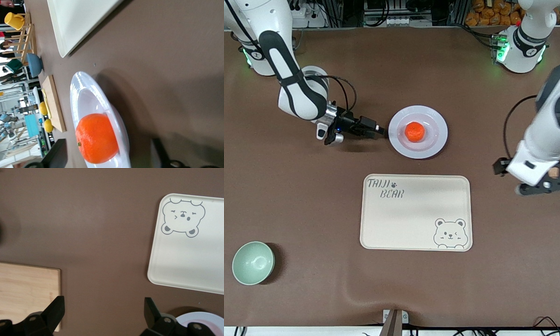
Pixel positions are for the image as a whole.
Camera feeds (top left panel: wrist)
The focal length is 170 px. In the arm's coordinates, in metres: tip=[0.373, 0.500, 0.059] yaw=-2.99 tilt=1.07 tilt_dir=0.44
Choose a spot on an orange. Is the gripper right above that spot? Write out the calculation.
Orange: at (96, 138)
Where the gripper would land: (155, 124)
Gap right in the picture ≈ -0.065 m
Gap up in the picture ≈ -0.045 m
Picture right, in the arm's axes = (cos(yaw), sin(yaw)) = (cos(-2.99), sin(-2.99)) = (-0.989, -0.151)
Picture up, in the arm's axes = (-sin(yaw), cos(yaw)) = (0.151, -0.989)
Move = gap right × picture right + gap up × picture up = -0.065 × (-0.989, -0.151) + (-0.045) × (0.151, -0.989) = (0.057, 0.054) m
Target = tip + move = (0.373, 0.500) + (0.057, 0.054) = (0.430, 0.554) m
Distance to move = √(0.057² + 0.054²) = 0.079 m
Lined up (within 0.02 m)? 0.079 ≥ 0.02, so no
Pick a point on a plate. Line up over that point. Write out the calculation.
Plate: at (84, 88)
Where the gripper would land: (155, 124)
Gap right in the picture ≈ -0.140 m
Gap up in the picture ≈ -0.002 m
Picture right, in the arm's axes = (cos(yaw), sin(yaw)) = (cos(-2.99), sin(-2.99)) = (-0.989, -0.151)
Picture up, in the arm's axes = (-sin(yaw), cos(yaw)) = (0.151, -0.989)
Move = gap right × picture right + gap up × picture up = -0.140 × (-0.989, -0.151) + (-0.002) × (0.151, -0.989) = (0.138, 0.023) m
Target = tip + move = (0.373, 0.500) + (0.138, 0.023) = (0.511, 0.523) m
Distance to move = √(0.138² + 0.023²) = 0.140 m
Lined up already (within 0.02 m)? 0.140 ≥ 0.02, so no
